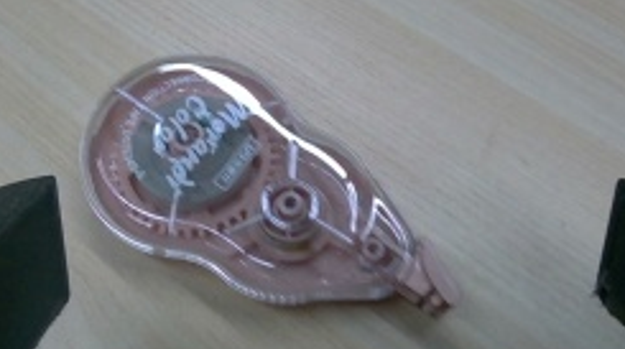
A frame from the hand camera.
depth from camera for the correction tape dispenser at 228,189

128 millimeters

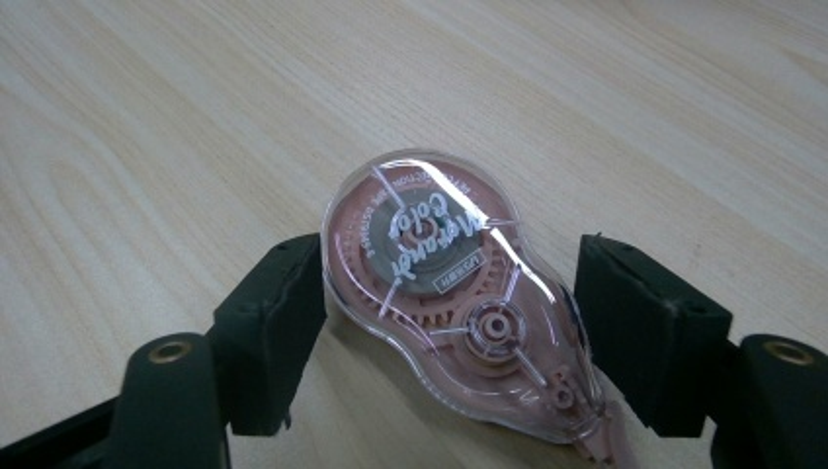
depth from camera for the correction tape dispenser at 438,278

102 millimeters

